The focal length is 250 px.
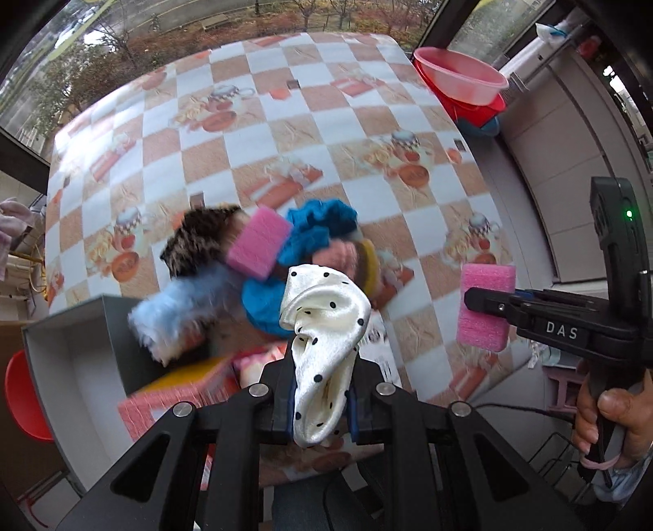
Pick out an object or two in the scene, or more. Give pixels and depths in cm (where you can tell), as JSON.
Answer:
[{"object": "red chair", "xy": [24, 396]}, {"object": "window", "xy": [122, 36]}, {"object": "worktop", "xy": [253, 163], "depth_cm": 29.5}]

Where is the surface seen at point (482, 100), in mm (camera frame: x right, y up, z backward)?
(603, 662, -605)

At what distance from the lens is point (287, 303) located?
94mm

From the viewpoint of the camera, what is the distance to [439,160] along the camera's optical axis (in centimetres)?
33.3

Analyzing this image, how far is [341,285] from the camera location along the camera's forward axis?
95 mm

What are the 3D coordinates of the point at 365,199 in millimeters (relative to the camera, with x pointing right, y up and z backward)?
(58, 102, -311)

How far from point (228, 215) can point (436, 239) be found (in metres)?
0.267

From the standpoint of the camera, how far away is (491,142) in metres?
1.005

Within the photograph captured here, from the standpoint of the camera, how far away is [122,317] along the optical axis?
191 millimetres

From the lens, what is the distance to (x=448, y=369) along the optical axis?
30.2cm

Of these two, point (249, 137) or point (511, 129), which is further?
point (511, 129)

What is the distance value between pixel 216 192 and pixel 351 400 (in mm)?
294

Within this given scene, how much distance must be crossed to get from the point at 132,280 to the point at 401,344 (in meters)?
0.361

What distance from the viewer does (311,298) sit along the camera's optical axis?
0.302ft

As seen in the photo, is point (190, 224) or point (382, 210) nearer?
point (190, 224)

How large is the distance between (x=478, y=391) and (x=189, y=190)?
0.505 meters

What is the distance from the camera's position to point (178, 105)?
0.285 meters
